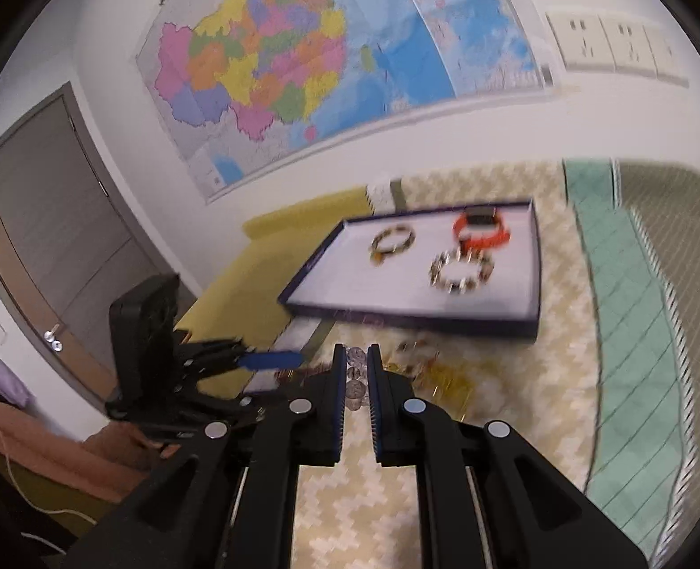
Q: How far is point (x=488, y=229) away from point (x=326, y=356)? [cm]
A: Estimated: 24.8 cm.
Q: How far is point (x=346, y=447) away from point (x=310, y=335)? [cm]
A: Estimated: 15.1 cm.
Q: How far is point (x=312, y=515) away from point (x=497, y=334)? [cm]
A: Estimated: 20.7 cm.
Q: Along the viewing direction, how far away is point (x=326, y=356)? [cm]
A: Estimated at 28.3 cm.
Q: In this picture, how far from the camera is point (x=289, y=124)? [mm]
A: Roughly 469 mm.
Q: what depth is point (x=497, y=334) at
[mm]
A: Depth: 197 mm.
